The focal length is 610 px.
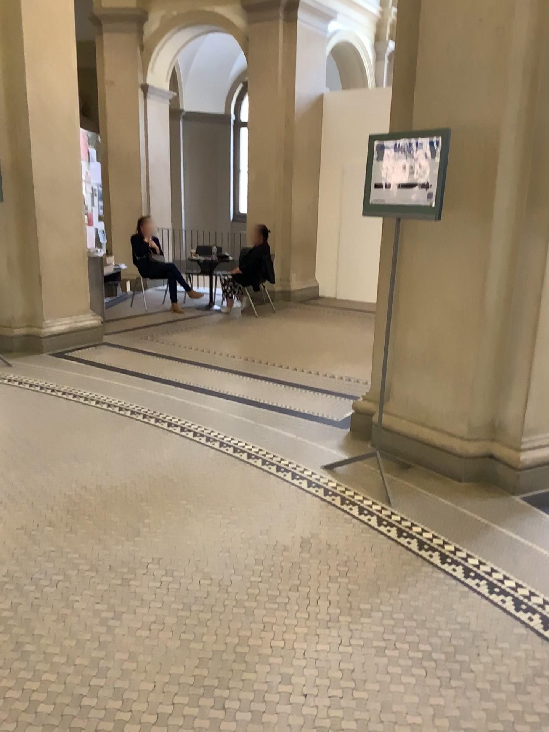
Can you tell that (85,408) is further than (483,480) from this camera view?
Yes

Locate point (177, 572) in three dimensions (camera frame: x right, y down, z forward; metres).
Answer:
(-0.40, 0.85, 2.48)

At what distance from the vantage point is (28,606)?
2.25m

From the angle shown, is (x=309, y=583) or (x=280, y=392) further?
(x=280, y=392)

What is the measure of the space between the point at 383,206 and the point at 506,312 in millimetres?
901

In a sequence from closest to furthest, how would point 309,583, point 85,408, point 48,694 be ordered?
point 48,694 → point 309,583 → point 85,408

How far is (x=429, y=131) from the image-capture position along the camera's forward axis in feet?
10.5

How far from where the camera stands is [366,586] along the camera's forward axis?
243cm

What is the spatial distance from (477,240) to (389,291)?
64 centimetres

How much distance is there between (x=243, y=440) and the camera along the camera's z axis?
3887mm

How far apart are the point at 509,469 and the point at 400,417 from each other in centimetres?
70

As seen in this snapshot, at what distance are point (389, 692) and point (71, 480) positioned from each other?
2.02m

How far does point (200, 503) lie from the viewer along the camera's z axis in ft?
10.1

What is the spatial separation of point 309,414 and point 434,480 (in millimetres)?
1213

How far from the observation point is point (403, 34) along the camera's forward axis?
132 inches

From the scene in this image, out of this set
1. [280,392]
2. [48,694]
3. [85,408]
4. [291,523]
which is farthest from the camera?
[280,392]

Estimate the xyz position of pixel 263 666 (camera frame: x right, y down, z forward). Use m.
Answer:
(-0.04, 0.99, 1.99)

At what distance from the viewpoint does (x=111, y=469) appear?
3412 millimetres

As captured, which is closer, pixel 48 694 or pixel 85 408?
pixel 48 694

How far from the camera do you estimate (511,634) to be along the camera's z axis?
85.3 inches

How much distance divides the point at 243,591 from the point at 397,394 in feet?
5.84

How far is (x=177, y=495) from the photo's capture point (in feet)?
10.3

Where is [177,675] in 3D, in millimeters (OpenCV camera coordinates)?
(-315, 995, 1949)
